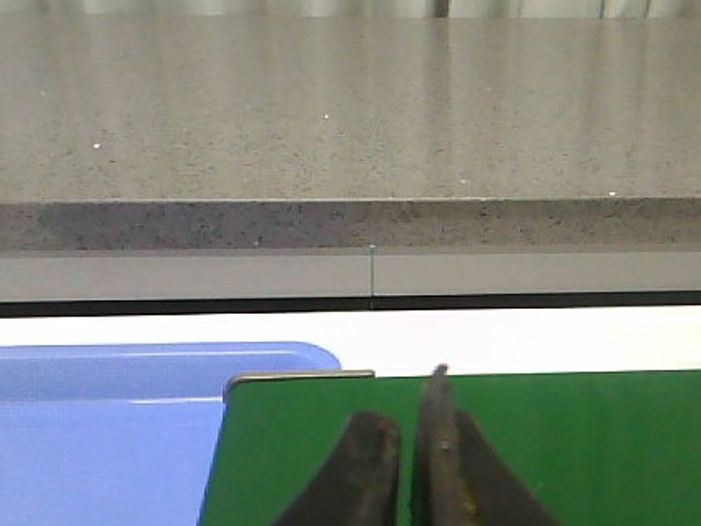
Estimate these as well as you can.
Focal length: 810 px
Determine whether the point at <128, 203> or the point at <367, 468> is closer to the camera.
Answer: The point at <367, 468>.
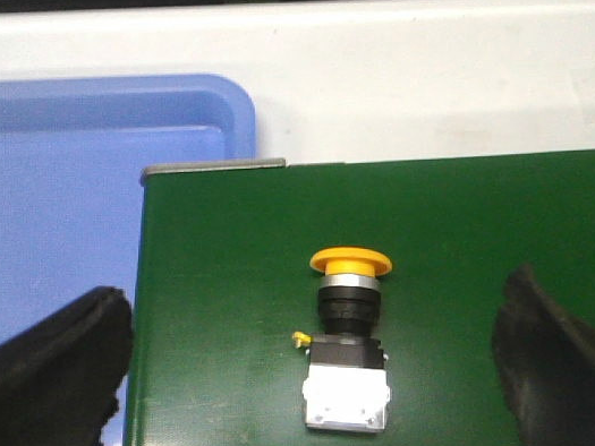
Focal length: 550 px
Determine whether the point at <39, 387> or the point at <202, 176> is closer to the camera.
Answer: The point at <39, 387>.
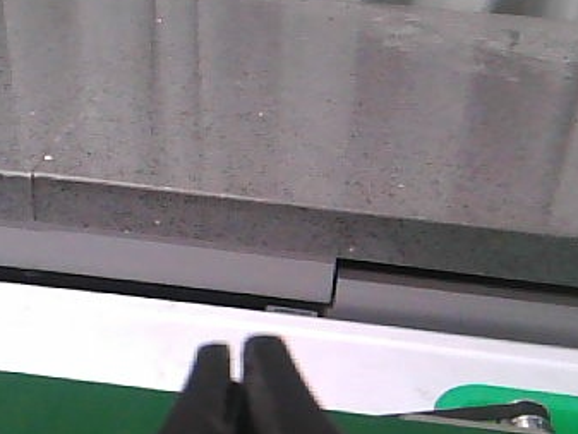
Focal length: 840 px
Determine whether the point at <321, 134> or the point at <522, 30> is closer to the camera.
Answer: The point at <321, 134>.
